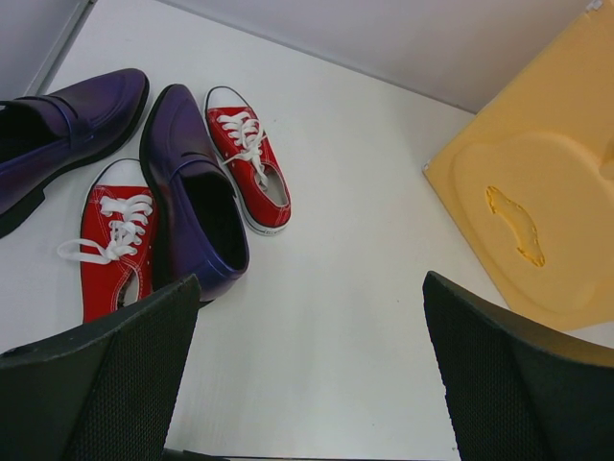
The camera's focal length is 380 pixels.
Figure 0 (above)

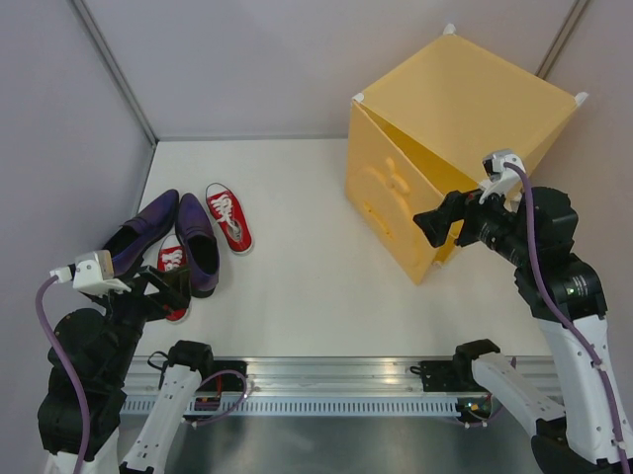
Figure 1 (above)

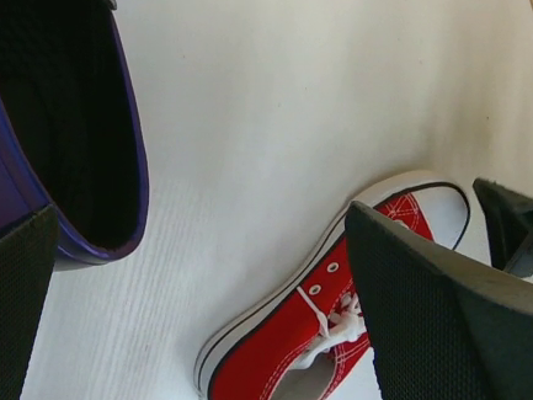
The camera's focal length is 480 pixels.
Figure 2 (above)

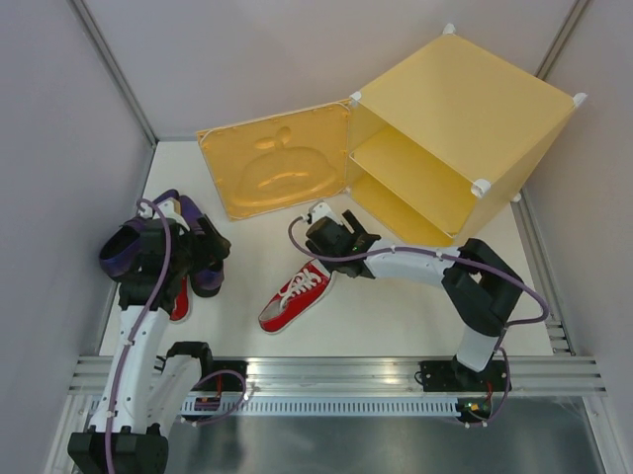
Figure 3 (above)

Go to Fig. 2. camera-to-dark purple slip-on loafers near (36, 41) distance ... 24.6 cm.
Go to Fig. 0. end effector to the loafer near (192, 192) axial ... 22.4 cm.
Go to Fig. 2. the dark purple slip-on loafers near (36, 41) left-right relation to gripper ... Left.
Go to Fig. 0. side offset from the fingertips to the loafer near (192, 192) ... 13.3 cm to the left.
